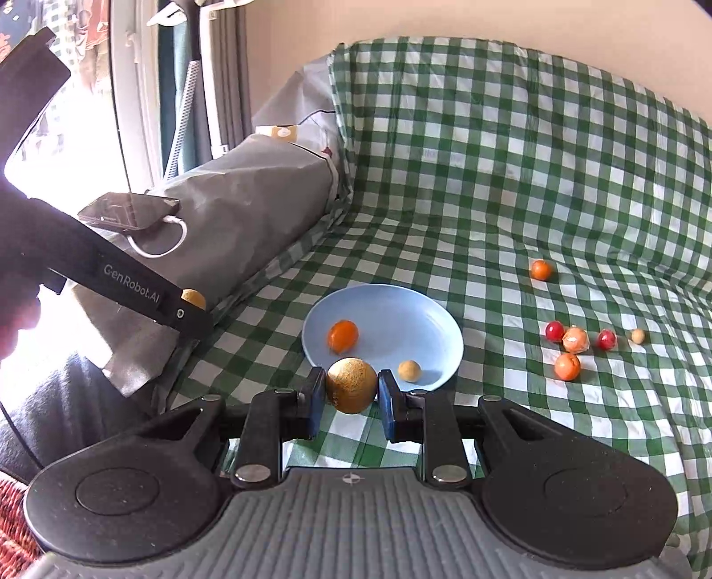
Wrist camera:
Pick the farther one: the spot at pixel (340, 68) or the spot at pixel (613, 229). Answer in JSON.
Answer: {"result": "spot at pixel (340, 68)"}
Is it the spot at pixel (556, 157) or the spot at pixel (378, 329) that's closer to the camera? Answer in JSON.
Answer: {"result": "spot at pixel (378, 329)"}
Could you check if the spot at pixel (210, 380) is closer to the camera than 30 inches? Answer in JSON.
Answer: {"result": true}
i need the depth for the spot at pixel (130, 236)
Answer in inches. Answer in JSON.
Answer: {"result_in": 12.6}
How far back from the lens is the spot at pixel (350, 291)? Answer in inches. Answer in JSON.
Answer: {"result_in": 18.5}
Q: distance between the spot at pixel (613, 229) and the spot at pixel (350, 291)? Answer in inches. Answer in JSON.
Answer: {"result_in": 23.1}
Work out how far the spot at pixel (556, 157) is from the spot at pixel (340, 68). Answer in inches. Answer in JSON.
Answer: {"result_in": 20.2}
